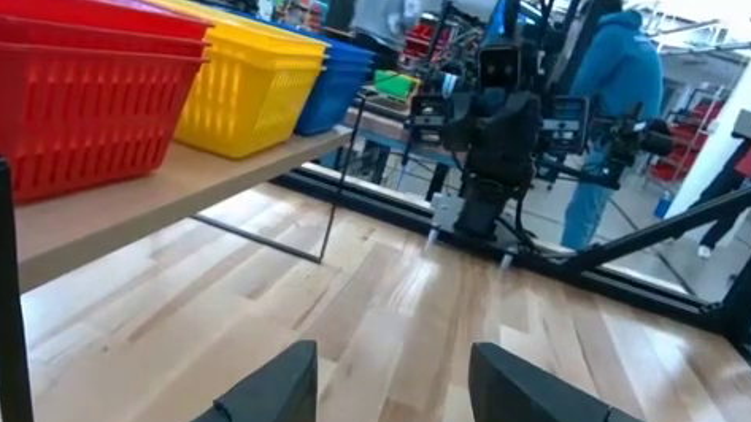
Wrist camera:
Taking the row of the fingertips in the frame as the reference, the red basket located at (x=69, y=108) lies above it.
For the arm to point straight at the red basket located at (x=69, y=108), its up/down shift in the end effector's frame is 50 mm up.
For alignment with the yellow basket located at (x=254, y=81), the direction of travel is left.
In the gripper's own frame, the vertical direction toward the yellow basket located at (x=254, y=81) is up.
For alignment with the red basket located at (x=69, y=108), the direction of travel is left.
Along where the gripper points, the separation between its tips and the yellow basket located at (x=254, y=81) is 198 mm.
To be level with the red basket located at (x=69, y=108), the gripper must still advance 89 mm.
